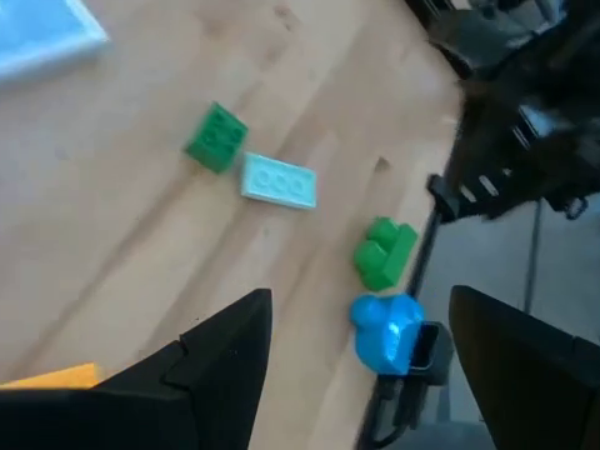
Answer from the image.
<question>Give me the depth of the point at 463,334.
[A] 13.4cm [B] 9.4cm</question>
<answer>B</answer>
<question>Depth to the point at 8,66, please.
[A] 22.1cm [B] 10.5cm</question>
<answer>A</answer>
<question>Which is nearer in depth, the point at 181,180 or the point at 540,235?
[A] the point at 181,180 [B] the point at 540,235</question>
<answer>A</answer>
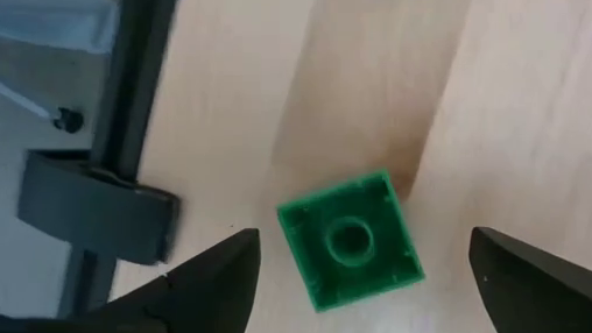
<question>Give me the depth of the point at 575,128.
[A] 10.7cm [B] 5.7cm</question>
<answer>A</answer>
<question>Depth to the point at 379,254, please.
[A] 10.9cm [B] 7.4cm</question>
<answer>A</answer>
